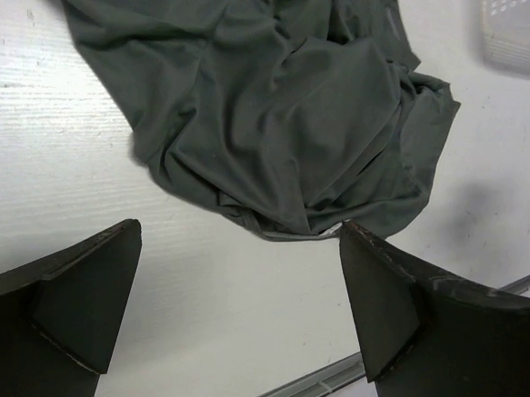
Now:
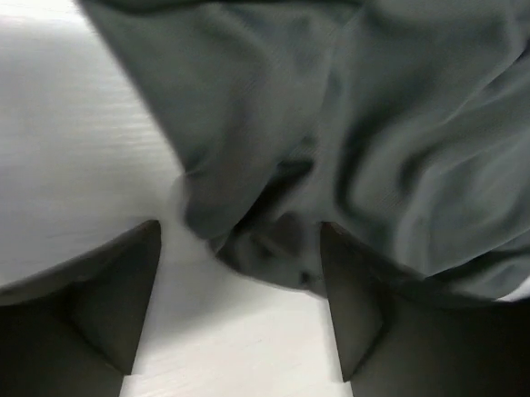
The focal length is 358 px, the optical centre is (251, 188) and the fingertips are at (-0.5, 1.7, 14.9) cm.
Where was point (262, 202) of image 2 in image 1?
[174, 136]
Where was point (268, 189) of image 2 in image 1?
[176, 129]
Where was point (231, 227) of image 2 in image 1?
[159, 152]
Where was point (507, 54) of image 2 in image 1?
[284, 50]
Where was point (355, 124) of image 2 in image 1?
[226, 98]
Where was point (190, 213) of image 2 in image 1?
[135, 148]
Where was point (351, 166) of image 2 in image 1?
[228, 123]
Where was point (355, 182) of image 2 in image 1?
[232, 132]
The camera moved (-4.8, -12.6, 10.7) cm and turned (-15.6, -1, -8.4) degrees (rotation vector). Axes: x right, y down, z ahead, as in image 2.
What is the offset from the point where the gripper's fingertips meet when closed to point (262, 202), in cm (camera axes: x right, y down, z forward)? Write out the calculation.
Match in image 1: (174, 136)
Lens distortion: small
With the camera's turn undone = (174, 136) rotated by (15.6, 1, 8.4) degrees = (191, 19)
Disparity in y = 19 - 202 = -183 px
Pixels from centre = 19 - 188 = -169 px
Depth = (focal length × move down - pixels from centre × move ahead) / disparity = (358 × (-12.6) - (-169) × 10.7) / (-183) = (-4510.8 - (-1808.3)) / (-183) = -2702.5 / (-183) = 14.8 cm
Right of the camera = (x - centre x) × depth / focal length = (262 - 251) × 14.8 / 358 = 0.5 cm
Down from the camera = (y - centre y) × depth / focal length = (202 - 188) × 14.8 / 358 = 0.6 cm
Offset = (right, down, depth) - fingertips = (0.5, 0.6, 14.8) - (-0.5, 1.7, 14.9) = (1.0, -1.1, -0.1) cm
Would the fingertips close on that exact spot? maybe
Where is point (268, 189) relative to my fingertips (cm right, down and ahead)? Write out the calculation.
Match in image 1: (176, 129)
Lens distortion: small
With the camera's turn undone = (176, 129) rotated by (15.6, 1, 8.4) degrees = (194, 11)
Disparity in y = 11 - 189 = -178 px
Pixels from centre = 11 - 188 = -177 px
Depth = (focal length × move down - pixels from centre × move ahead) / disparity = (358 × (-12.6) - (-177) × 10.7) / (-178) = (-4510.8 - (-1893.9)) / (-178) = -2616.9 / (-178) = 14.7 cm
Right of the camera = (x - centre x) × depth / focal length = (268 - 251) × 14.7 / 358 = 0.7 cm
Down from the camera = (y - centre y) × depth / focal length = (189 - 188) × 14.7 / 358 = 0.0 cm
Offset = (right, down, depth) - fingertips = (0.7, 0.0, 14.7) - (-0.5, 1.7, 14.9) = (1.2, -1.7, -0.2) cm
Would the fingertips close on that exact spot? maybe
